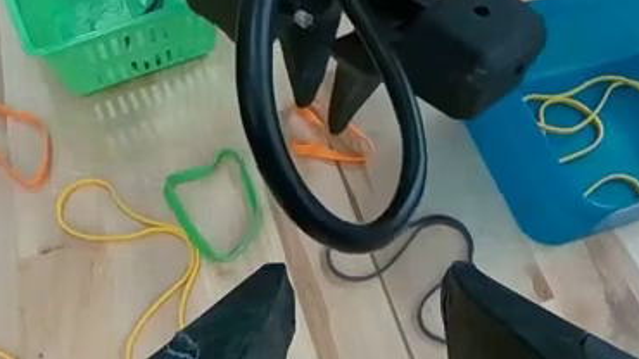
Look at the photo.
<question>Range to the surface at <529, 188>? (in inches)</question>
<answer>11.6 inches.</answer>
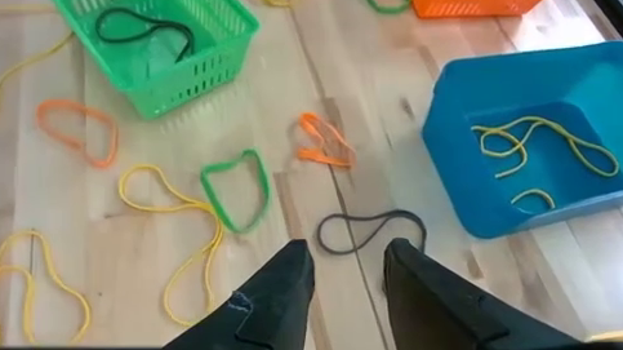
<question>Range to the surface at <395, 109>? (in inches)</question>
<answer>14.4 inches.</answer>
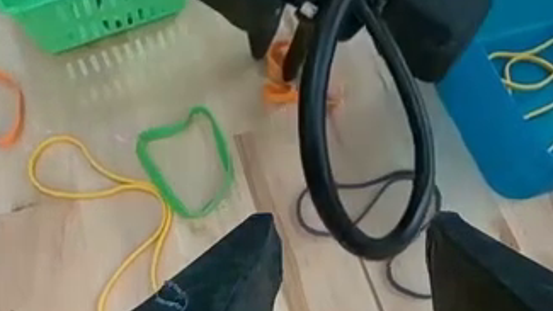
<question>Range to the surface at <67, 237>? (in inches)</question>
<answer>11.4 inches.</answer>
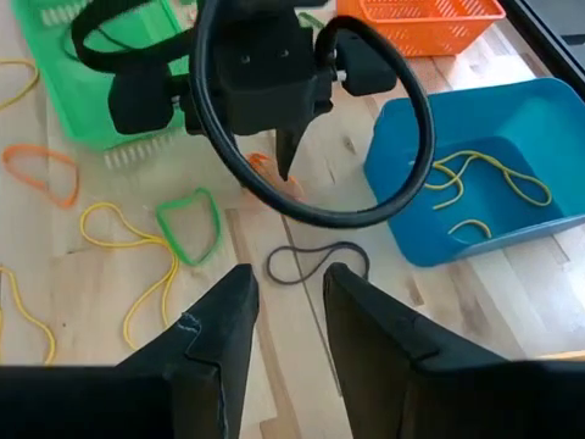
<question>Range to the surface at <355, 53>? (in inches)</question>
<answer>9.9 inches.</answer>
